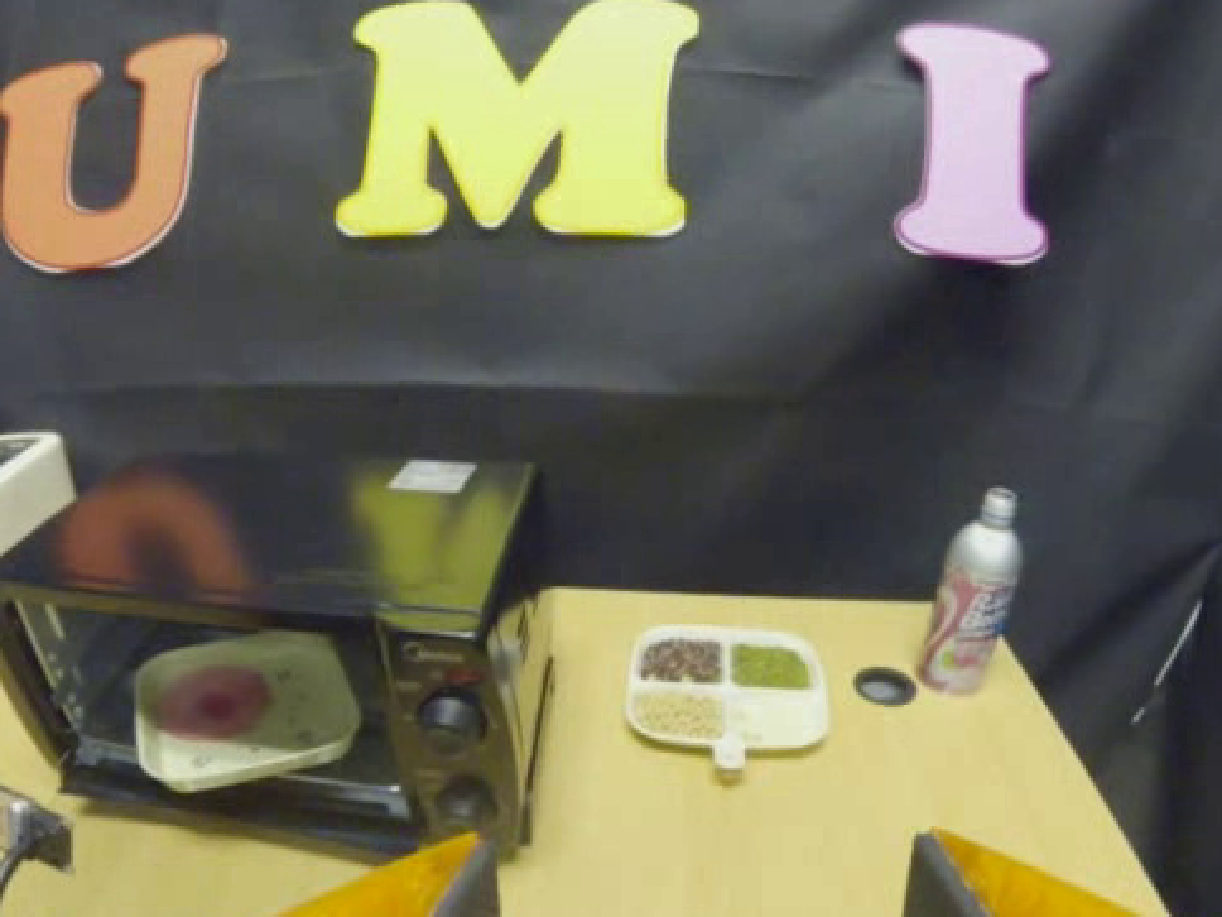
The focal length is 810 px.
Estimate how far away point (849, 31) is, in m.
0.630
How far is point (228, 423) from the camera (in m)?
0.762
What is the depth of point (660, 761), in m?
0.564
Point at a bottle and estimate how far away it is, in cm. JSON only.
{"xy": [978, 569], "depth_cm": 61.1}
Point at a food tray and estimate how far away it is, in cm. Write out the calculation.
Position in the image: (720, 703)
Opposite edges: (626, 692), (825, 706)
Span in the image = √((825 - 626)² + (706 - 692)²) = 199 px
Real span ≈ 15.7 cm
Depth = focal length · real span / span in the image = 810 · 15.7 / 199 = 63.9 cm
